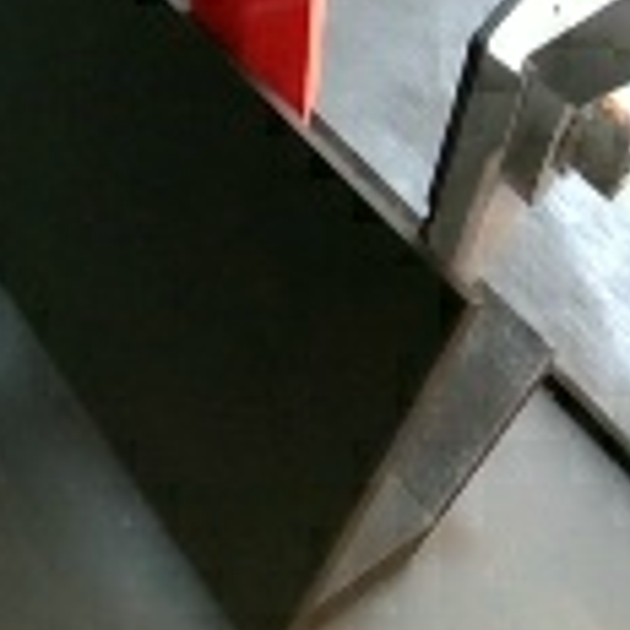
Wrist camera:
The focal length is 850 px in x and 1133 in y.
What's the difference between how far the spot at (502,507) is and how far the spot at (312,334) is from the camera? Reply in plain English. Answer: Just about 0.106 metres.
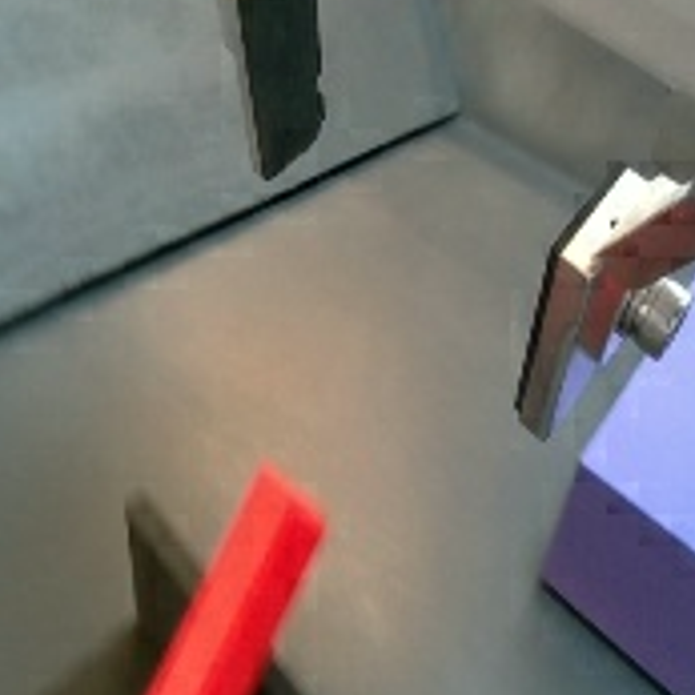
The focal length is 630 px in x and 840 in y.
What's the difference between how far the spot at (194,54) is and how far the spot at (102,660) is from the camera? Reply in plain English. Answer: Just about 0.190 metres.
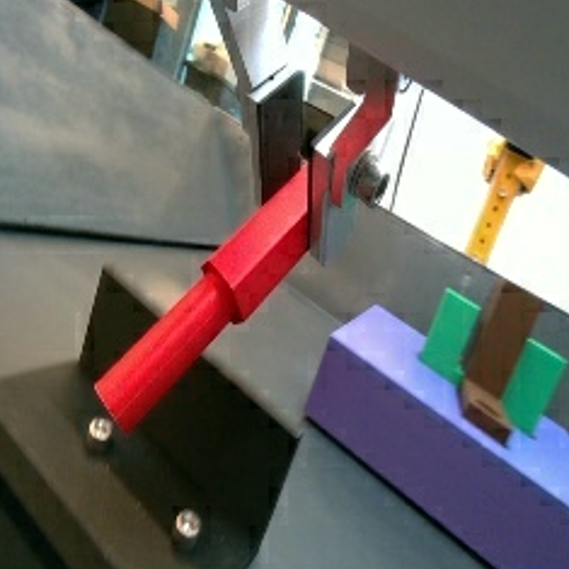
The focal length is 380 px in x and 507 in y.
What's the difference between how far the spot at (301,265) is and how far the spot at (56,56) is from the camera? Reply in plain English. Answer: Just about 0.229 metres.
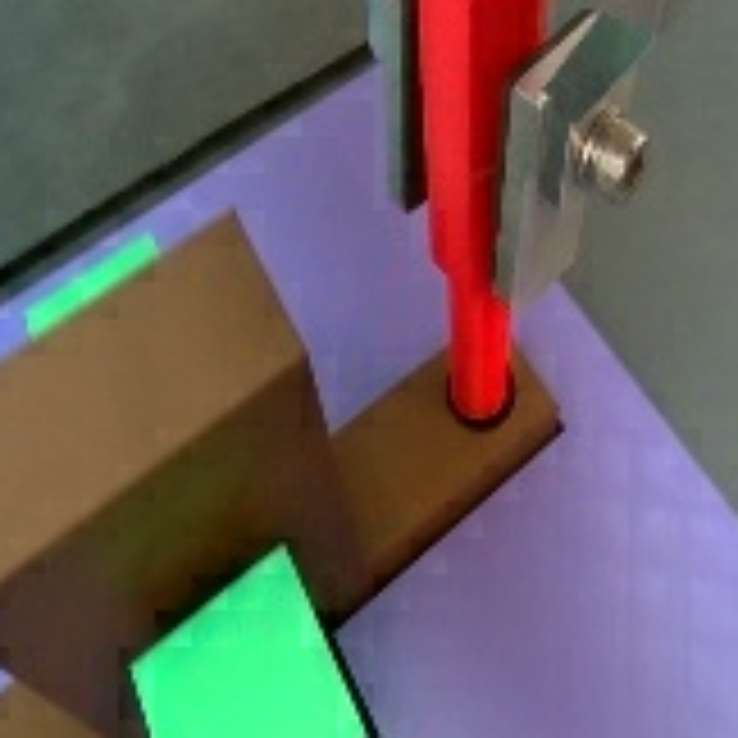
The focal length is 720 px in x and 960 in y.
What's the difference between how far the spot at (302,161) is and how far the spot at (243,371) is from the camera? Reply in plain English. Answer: Just about 0.133 metres.
